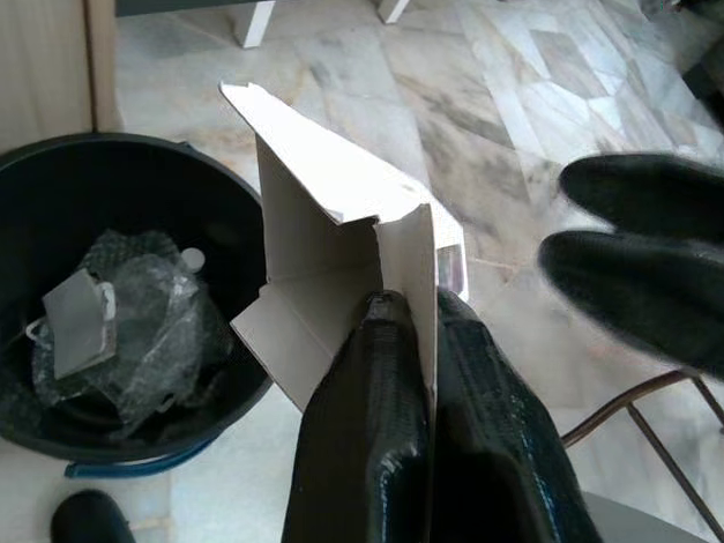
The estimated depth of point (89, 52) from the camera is thirty-three centimetres.
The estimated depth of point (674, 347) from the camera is twelve centimetres.
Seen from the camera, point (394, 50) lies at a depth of one hundred four centimetres.
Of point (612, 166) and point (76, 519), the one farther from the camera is point (76, 519).
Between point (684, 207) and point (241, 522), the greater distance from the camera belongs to point (241, 522).
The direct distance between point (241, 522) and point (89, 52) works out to fifty-five centimetres.
